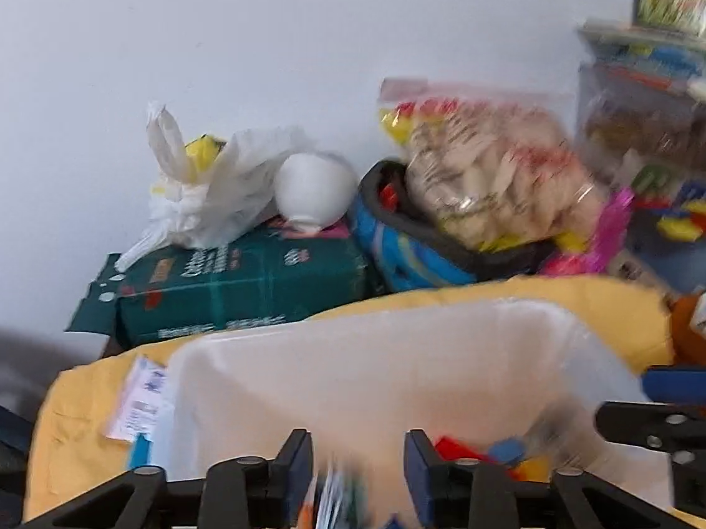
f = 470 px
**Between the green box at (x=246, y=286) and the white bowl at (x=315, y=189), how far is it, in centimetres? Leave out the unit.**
13.3

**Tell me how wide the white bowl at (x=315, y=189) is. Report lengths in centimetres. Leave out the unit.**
8.8

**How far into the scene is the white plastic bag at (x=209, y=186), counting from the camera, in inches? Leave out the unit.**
16.6

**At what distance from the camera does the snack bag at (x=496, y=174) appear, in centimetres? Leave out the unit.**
45.6

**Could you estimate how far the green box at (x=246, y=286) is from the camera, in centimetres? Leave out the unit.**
45.1

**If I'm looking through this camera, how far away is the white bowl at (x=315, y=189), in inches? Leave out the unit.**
19.3

